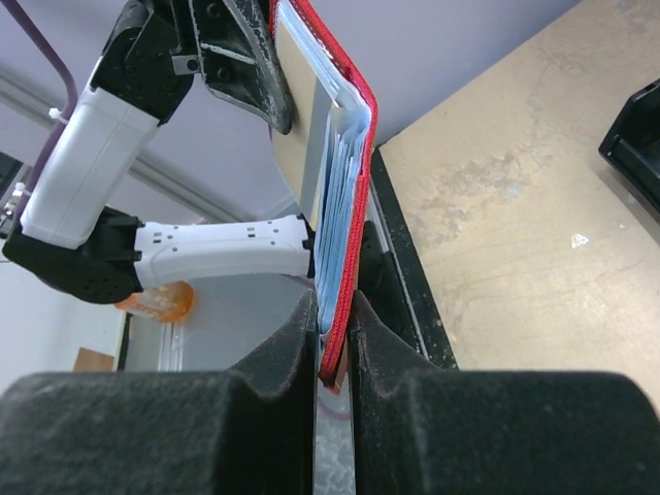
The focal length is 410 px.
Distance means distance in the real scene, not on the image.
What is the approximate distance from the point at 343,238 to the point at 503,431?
0.089 m

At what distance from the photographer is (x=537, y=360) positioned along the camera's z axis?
420mm

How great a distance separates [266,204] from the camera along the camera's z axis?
85.0cm

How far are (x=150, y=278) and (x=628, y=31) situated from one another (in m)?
0.662

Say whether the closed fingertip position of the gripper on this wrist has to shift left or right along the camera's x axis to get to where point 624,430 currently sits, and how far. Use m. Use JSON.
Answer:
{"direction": "right", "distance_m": 0.023}

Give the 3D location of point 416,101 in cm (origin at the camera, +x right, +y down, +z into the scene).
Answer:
(13.8, -26.4, 70.3)

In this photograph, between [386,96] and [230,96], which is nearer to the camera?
[230,96]

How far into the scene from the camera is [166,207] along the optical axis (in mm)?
787

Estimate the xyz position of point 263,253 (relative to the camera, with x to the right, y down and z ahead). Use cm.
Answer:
(-8.6, 0.0, 47.4)

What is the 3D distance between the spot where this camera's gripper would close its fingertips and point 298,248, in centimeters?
33.1

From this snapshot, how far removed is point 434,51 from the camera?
63.8cm

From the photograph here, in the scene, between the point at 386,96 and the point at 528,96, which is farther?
the point at 386,96

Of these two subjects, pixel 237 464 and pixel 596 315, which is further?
pixel 596 315

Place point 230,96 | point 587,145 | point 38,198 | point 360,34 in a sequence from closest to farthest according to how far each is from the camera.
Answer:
1. point 230,96
2. point 38,198
3. point 587,145
4. point 360,34

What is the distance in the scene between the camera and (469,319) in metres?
0.486

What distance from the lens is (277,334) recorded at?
0.330 ft

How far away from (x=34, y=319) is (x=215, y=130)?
7.981 ft

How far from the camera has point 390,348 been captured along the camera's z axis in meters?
0.090

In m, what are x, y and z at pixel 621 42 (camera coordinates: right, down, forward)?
(0.362, -0.267, 0.509)

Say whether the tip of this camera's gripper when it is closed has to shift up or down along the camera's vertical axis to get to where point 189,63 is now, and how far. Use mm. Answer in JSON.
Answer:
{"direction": "up", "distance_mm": 124}

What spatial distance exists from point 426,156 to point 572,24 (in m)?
0.269

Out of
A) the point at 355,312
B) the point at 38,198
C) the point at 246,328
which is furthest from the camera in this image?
the point at 246,328

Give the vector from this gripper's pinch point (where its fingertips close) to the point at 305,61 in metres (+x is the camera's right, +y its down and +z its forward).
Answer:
(-0.010, -0.087, 0.000)

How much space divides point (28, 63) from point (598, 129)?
0.760 metres

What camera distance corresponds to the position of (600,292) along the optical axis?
0.408 m

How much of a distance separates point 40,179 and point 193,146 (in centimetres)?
38.4

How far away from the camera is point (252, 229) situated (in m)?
0.482
